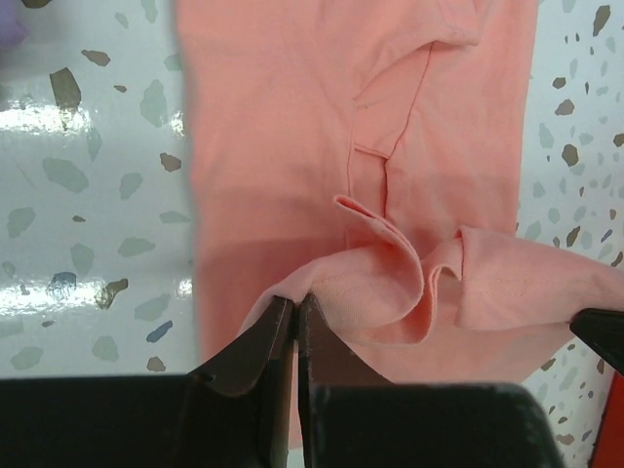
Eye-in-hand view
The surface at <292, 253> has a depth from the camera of 22 cm.
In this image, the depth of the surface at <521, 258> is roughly 18 cm.
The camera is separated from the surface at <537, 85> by 28 cm.
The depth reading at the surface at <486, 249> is 18 cm.
